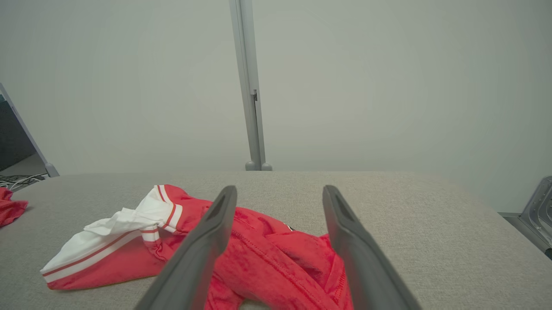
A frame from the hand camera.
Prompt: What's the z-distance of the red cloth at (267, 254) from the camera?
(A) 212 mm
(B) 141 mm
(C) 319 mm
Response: (A) 212 mm

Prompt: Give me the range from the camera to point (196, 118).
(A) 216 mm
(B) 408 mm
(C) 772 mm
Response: (C) 772 mm

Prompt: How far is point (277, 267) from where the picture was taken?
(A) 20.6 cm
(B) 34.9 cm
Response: (A) 20.6 cm

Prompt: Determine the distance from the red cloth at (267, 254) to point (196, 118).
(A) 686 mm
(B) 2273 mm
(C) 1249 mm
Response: (A) 686 mm

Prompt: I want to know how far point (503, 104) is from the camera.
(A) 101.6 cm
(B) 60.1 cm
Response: (B) 60.1 cm

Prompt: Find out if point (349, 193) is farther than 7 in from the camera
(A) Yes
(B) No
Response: (A) Yes

